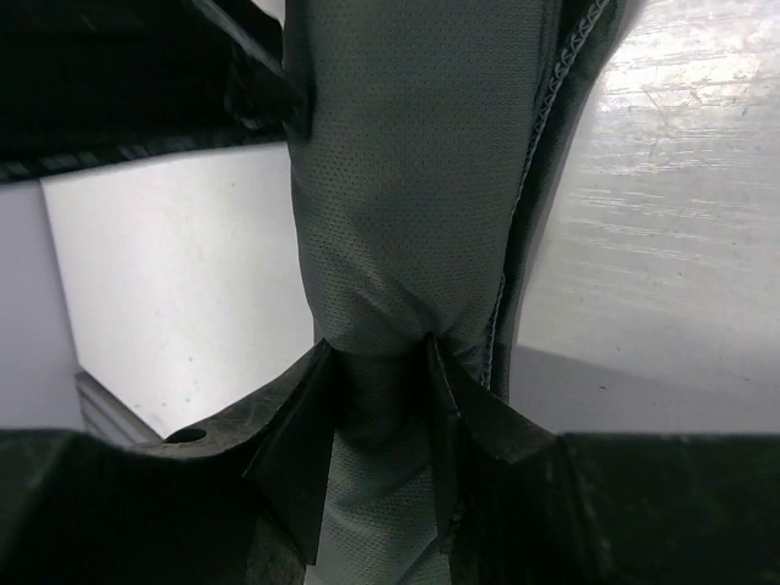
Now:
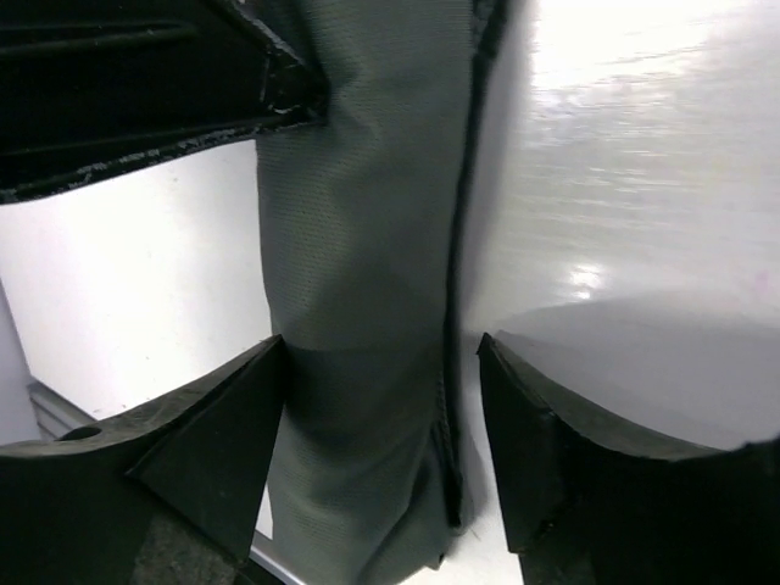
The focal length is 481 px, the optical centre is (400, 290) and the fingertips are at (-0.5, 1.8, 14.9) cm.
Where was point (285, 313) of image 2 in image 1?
[326, 316]
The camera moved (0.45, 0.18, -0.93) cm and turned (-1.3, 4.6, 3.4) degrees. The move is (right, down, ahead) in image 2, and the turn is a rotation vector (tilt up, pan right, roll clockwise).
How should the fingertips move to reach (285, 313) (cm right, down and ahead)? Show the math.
Match in image 1: (326, 316)
Lens distortion: small
Without the rotation = (326, 316) rotated by (1.3, -4.6, -3.4) degrees = (287, 311)
Shift in x = 287 − 285 = 2 px, too small to triangulate
Estimated depth ≈ 13.8 cm
Right of the camera = (x − centre x) × depth ÷ focal length = (285 − 400) × 13.8 ÷ 481 = -3.3 cm
Down from the camera = (y − centre y) × depth ÷ focal length = (313 − 290) × 13.8 ÷ 481 = 0.7 cm
From the fingertips = (right, down, depth) − fingertips = (-3.3, 0.7, 13.8) − (-0.5, 1.8, 14.9) = (-2.8, -1.1, -1.1) cm
Between the fingers? maybe
